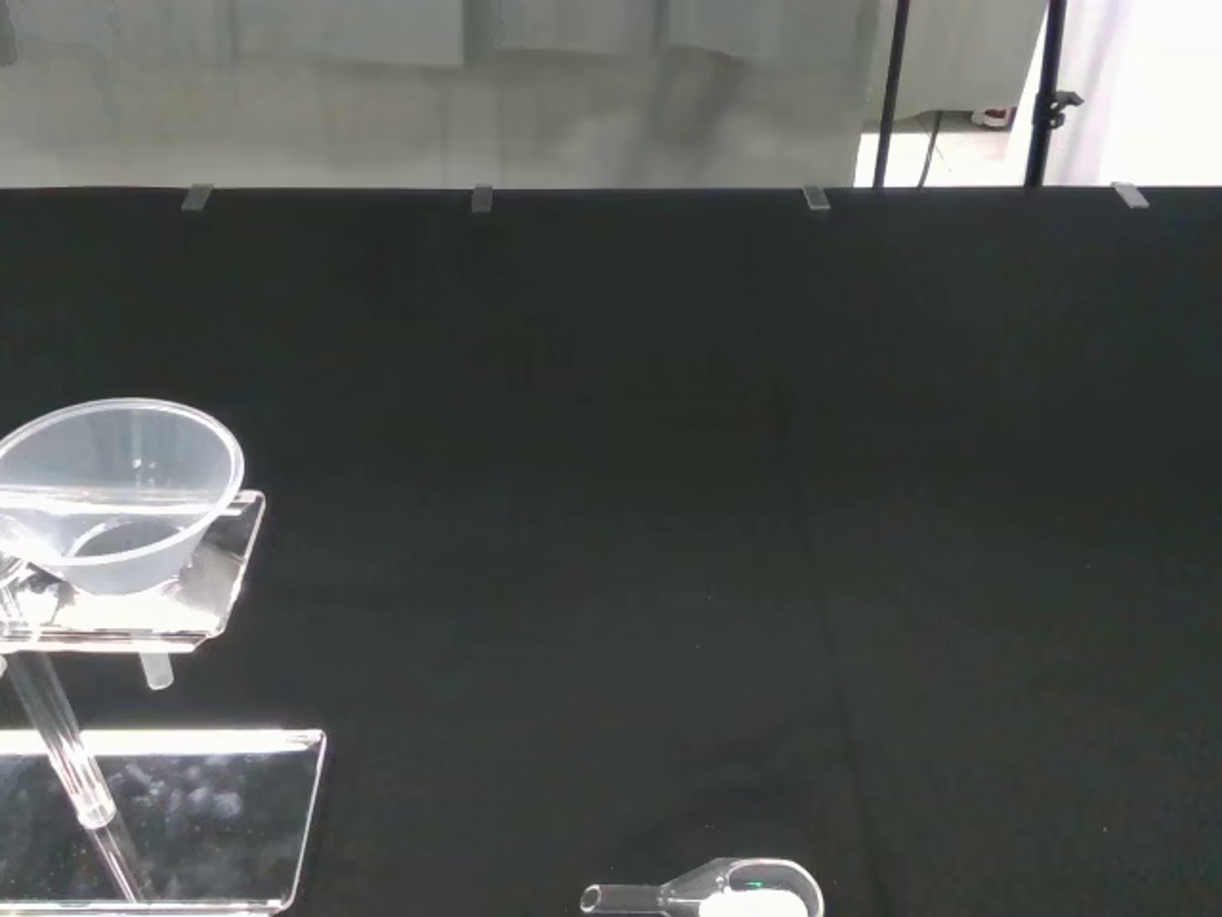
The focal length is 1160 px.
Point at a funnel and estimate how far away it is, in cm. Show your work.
Location: (728, 887)
Opposite edges: (589, 887), (818, 887)
Size in the image = 818 − 589 = 229 px
Actual size ≈ 10.3 cm
Depth = focal length × actual size ÷ size in the image = 1160 × 10.3 ÷ 229 = 52.2 cm
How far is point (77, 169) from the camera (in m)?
1.061
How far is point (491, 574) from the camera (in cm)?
68.2
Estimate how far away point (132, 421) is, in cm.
44.6
